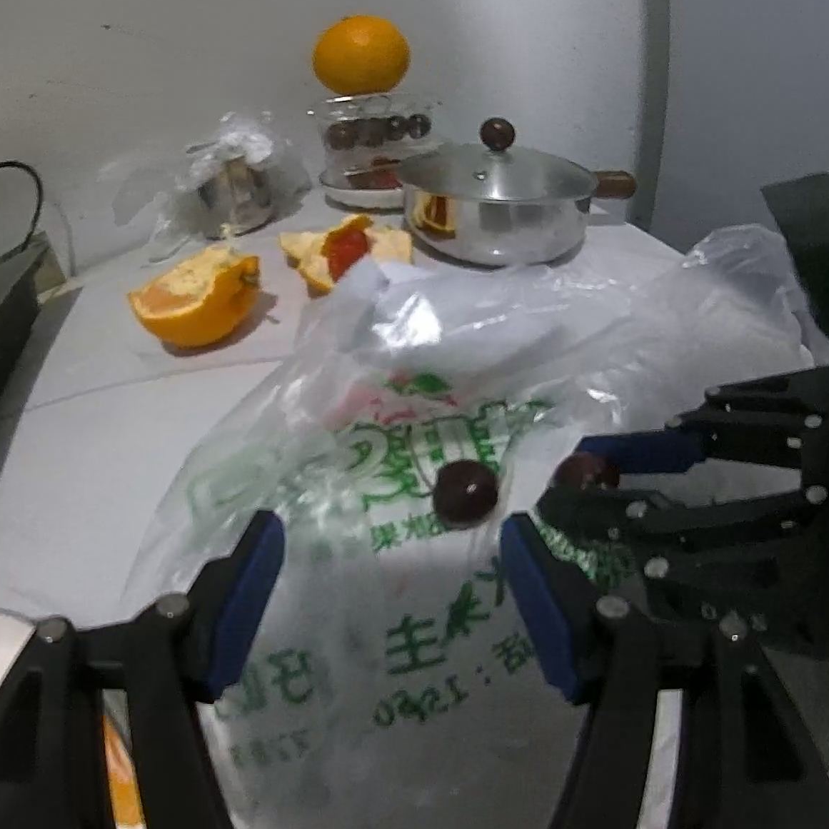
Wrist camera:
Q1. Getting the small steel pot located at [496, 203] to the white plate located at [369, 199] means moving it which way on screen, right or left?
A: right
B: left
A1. B: left

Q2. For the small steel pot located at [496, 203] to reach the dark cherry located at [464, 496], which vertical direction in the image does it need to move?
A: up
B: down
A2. B: down

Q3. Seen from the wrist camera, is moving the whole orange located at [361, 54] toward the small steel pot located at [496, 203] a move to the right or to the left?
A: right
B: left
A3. A: right

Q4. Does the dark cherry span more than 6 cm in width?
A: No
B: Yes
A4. A: No

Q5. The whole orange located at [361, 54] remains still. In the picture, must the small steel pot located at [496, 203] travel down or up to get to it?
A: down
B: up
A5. B: up

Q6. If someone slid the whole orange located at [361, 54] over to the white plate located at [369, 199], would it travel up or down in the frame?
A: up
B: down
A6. B: down

